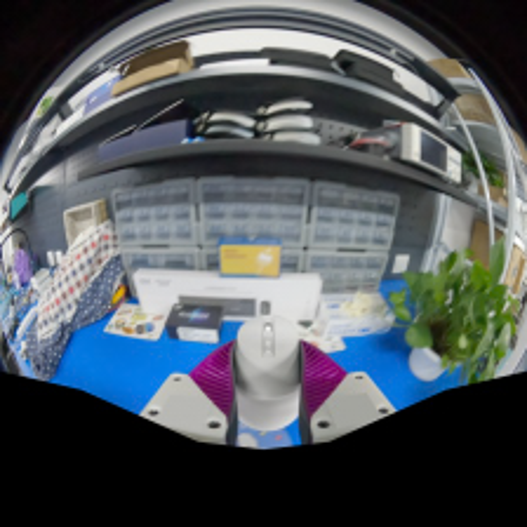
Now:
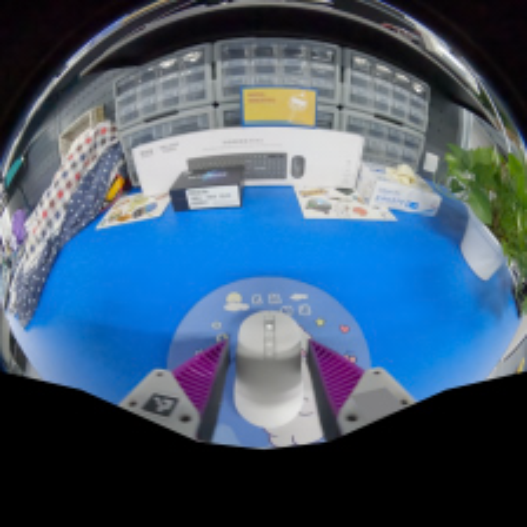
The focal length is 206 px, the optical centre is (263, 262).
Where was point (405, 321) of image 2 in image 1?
hidden
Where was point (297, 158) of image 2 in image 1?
[264, 303]
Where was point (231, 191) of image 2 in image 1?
[211, 333]
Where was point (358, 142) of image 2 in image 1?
[317, 284]
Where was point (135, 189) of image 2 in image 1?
[135, 299]
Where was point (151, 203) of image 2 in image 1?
[150, 322]
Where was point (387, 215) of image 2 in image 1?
[337, 345]
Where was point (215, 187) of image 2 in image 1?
[199, 328]
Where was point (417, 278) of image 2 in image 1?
hidden
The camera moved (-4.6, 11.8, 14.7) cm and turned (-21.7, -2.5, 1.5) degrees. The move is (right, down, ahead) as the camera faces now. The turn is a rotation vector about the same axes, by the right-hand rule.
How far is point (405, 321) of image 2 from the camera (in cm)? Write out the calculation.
In image 1: hidden, so can't triangulate
Depth by eye ≈ 21.1 cm
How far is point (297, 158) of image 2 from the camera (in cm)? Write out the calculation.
In image 1: (264, 303)
Lens distortion: too large to triangulate
Depth by eye ≈ 39.5 cm
